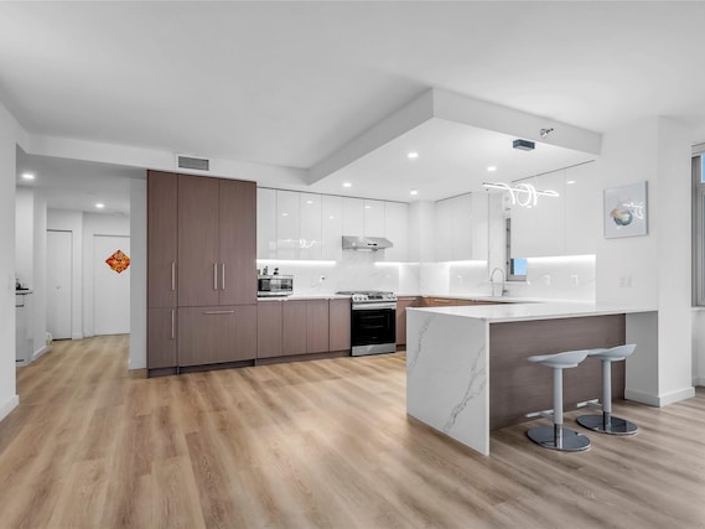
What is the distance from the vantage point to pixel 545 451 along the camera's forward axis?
2680mm

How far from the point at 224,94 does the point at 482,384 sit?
2.97 m

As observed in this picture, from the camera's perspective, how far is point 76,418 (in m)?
3.50

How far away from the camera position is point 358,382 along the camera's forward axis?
14.9 ft

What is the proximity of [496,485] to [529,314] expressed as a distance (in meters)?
1.22

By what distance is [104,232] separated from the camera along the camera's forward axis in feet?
27.9

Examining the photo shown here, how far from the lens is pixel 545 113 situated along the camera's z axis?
11.7ft

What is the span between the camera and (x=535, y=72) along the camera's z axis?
2.86 meters

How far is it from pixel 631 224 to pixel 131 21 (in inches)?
168

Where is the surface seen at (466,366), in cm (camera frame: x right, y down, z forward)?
(79, 70, 279)

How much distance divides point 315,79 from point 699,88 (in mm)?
2971

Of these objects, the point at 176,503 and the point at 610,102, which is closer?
the point at 176,503

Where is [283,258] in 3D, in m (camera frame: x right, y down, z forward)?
(-1.01, -0.09, 6.06)

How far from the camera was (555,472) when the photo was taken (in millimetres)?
2381

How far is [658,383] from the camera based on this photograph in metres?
3.60

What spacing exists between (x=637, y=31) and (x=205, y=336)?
16.6 feet

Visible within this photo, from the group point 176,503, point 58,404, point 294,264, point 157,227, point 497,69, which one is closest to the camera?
point 176,503

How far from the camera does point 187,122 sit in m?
4.00

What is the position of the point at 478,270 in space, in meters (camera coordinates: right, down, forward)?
(1.97, 0.10, 6.27)

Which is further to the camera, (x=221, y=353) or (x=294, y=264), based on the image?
(x=294, y=264)

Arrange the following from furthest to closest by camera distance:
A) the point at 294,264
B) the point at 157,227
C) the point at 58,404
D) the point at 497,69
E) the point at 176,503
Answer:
the point at 294,264
the point at 157,227
the point at 58,404
the point at 497,69
the point at 176,503

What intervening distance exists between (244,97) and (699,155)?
4772 millimetres

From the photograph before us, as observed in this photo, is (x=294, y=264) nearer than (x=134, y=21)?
No
